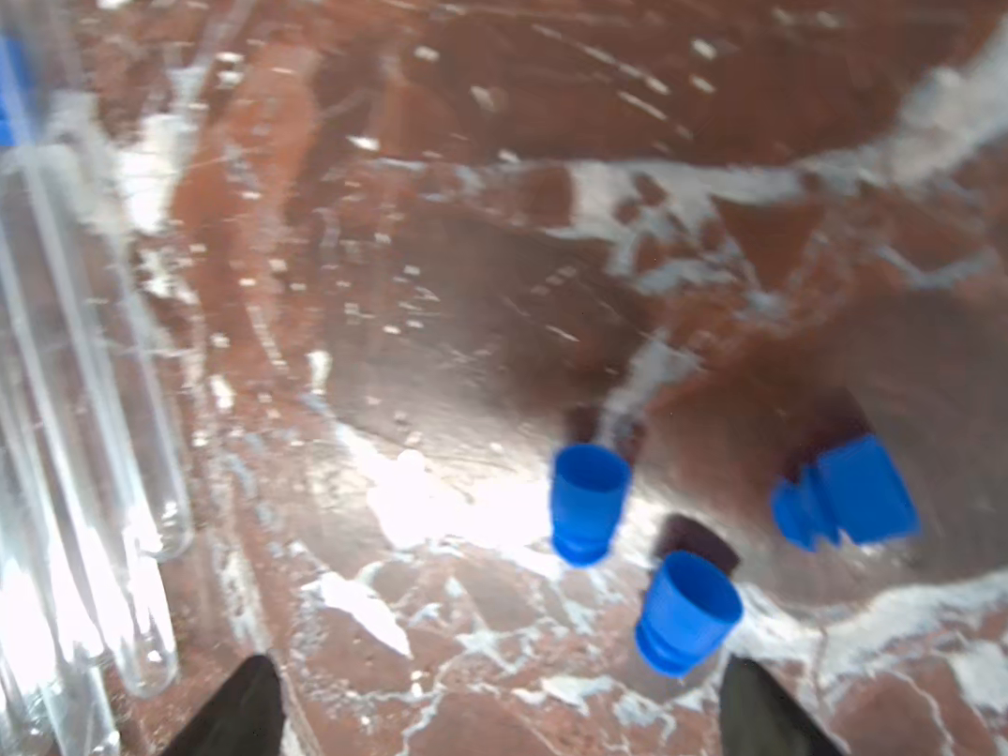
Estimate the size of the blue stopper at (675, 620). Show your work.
True size ≈ 2.3 cm
Edge pixels: (644, 659), (718, 569)
Size in pixels = √((718 − 644)² + (659 − 569)²) = 117 px
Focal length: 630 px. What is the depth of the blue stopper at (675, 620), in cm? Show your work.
Distance from the camera = focal length × true size / size in pixels = 630 × 2.3 / 117 = 12.4 cm
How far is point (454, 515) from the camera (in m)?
0.144
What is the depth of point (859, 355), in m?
0.113
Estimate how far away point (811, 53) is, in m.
0.105
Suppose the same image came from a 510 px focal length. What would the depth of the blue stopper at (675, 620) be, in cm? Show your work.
Distance from the camera = focal length × true size / size in pixels = 510 × 2.3 / 117 = 10.0 cm
